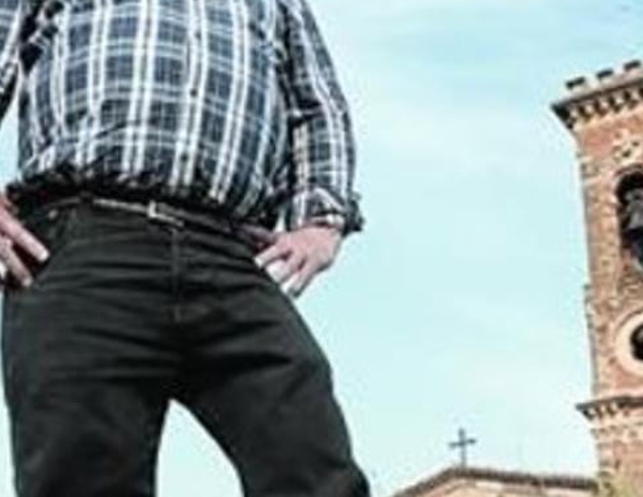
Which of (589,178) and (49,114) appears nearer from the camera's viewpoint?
(49,114)

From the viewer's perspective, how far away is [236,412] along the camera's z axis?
7.91 ft

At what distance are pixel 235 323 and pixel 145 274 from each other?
188 millimetres

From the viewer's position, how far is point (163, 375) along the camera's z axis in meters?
2.39

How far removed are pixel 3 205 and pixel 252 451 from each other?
1.99 feet

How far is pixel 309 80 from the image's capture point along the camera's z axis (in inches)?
112

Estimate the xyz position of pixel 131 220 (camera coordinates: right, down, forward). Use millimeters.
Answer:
(-330, -47, 2379)

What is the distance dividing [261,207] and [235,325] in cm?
29

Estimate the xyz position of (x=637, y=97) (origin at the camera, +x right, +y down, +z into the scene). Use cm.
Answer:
(752, -359, 3210)

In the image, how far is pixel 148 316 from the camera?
234 centimetres

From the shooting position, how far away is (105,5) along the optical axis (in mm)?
2559

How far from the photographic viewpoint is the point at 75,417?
228cm

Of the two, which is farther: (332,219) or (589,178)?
(589,178)

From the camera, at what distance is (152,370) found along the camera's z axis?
237cm

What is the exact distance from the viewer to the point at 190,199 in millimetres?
2432

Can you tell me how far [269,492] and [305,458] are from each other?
9 cm

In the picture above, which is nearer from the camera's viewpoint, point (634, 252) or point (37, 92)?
point (37, 92)

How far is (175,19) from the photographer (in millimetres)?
2568

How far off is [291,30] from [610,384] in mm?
28243

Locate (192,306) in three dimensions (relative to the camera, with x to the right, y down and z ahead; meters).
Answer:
(-0.23, 0.10, 2.38)

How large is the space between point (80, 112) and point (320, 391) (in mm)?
662
